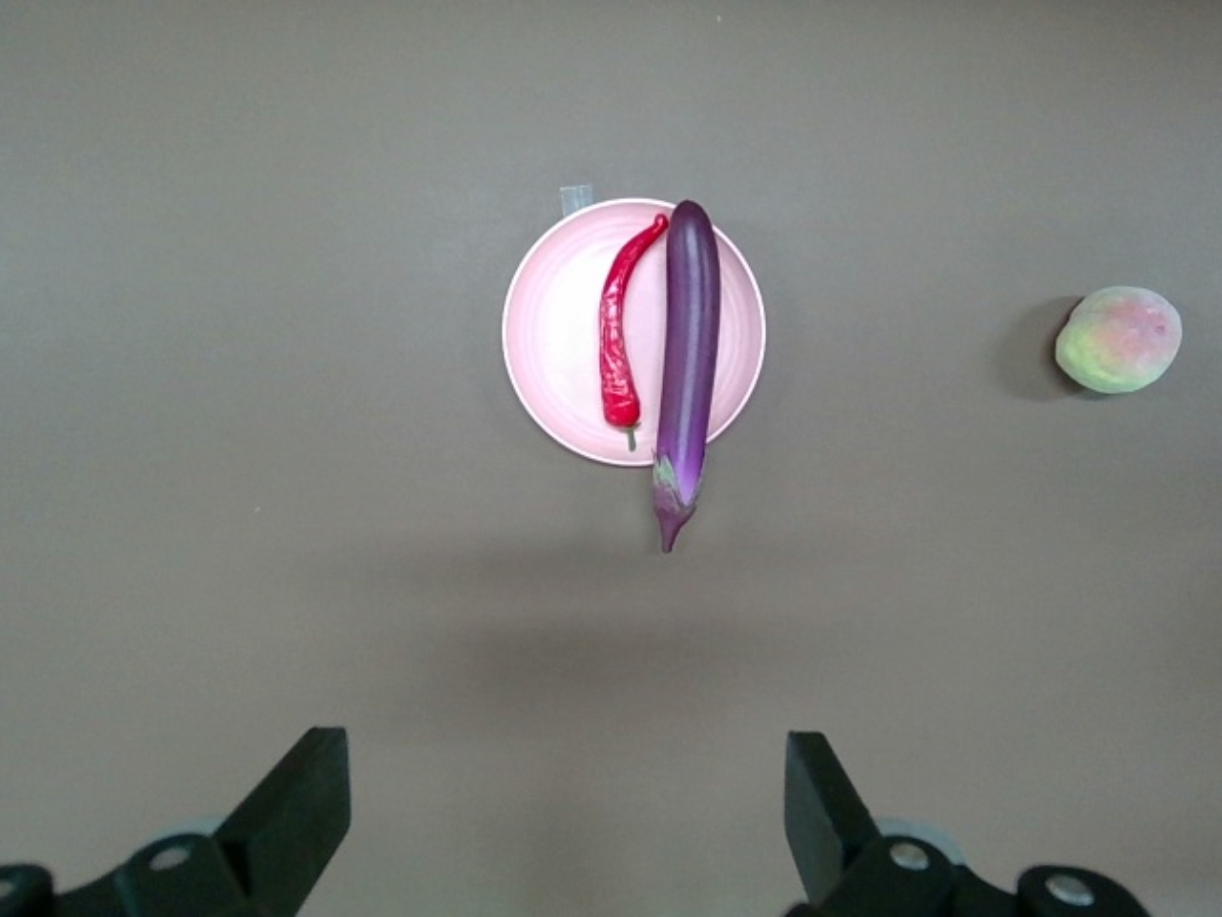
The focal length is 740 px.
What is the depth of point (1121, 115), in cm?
55.9
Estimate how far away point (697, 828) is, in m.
0.625
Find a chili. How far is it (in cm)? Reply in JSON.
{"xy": [621, 346], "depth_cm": 55.1}
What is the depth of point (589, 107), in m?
0.552
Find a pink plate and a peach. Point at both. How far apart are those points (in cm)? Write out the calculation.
Pink plate: at (554, 327), depth ≈ 56.2 cm
Peach: at (1119, 342), depth ≈ 52.6 cm
Difference across the image ≈ 40.8 cm
Depth difference = 56.2 − 52.6 = 3.6 cm
Total distance = √(difference across the image² + depth difference²) = √(40.8² + 3.6²) = 41.0 cm
